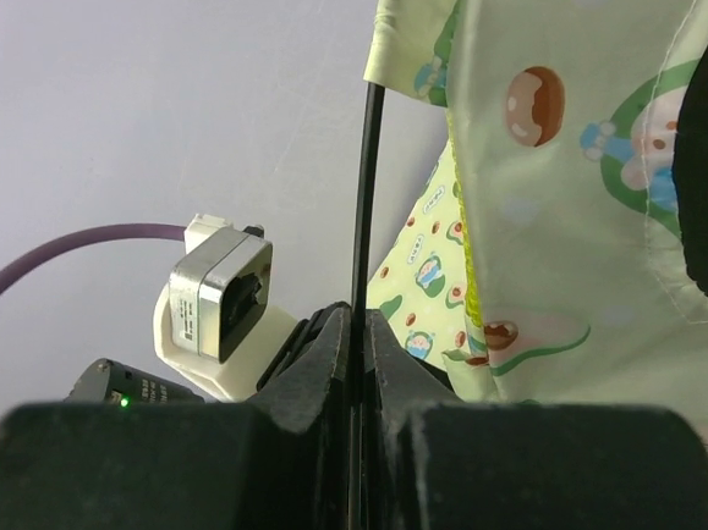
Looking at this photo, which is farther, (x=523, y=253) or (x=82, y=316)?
(x=82, y=316)

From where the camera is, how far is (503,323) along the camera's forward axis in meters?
0.19

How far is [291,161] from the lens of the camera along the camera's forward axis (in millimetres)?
634

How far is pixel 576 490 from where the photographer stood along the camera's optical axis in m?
0.03

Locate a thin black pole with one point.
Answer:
[366,208]

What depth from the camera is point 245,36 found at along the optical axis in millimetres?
572

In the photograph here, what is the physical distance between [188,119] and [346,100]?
204mm

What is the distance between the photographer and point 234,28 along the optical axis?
565 millimetres

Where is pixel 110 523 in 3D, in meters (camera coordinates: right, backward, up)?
(-0.015, -0.029, -0.016)

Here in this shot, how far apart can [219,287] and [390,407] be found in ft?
0.39

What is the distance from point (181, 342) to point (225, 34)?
1.575 feet

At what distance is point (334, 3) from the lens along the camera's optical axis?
1.962 feet

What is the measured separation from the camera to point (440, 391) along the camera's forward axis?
0.281 ft

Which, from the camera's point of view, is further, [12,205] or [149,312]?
[149,312]

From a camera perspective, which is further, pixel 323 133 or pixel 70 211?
pixel 323 133

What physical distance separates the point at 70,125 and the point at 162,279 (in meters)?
0.20

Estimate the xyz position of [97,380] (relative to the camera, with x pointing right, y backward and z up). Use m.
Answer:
(-0.116, -0.217, -0.052)

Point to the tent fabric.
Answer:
(576, 147)

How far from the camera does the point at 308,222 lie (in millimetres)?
666
